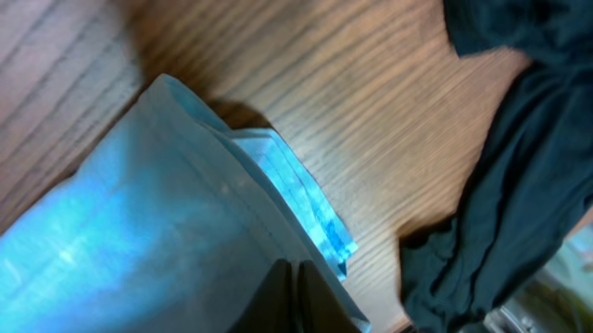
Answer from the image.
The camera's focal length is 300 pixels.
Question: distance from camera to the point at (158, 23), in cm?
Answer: Somewhere near 12.6cm.

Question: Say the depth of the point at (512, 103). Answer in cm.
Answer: It's about 21.1cm away.

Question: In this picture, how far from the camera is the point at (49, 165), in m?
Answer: The camera is 0.141m from the point at (49, 165).

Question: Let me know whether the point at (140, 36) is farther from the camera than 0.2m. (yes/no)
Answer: no

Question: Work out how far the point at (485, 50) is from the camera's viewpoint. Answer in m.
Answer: Depth: 0.170m.

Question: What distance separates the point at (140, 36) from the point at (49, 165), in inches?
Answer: Around 3.0in.

